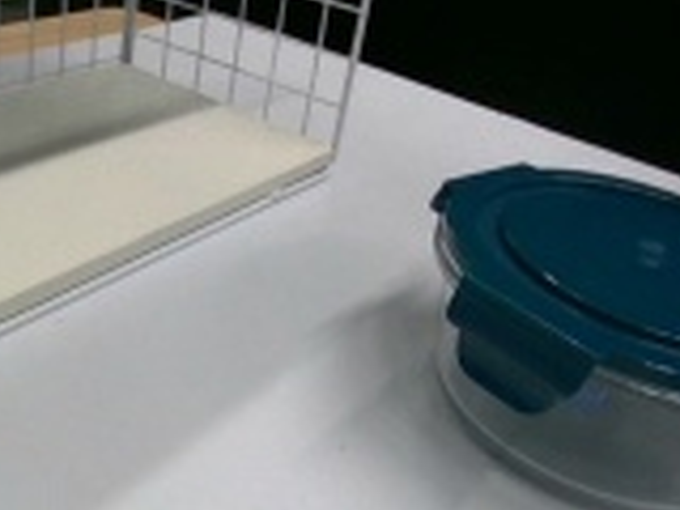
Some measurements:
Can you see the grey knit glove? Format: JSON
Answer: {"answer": false}
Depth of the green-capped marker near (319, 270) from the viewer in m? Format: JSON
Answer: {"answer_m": null}
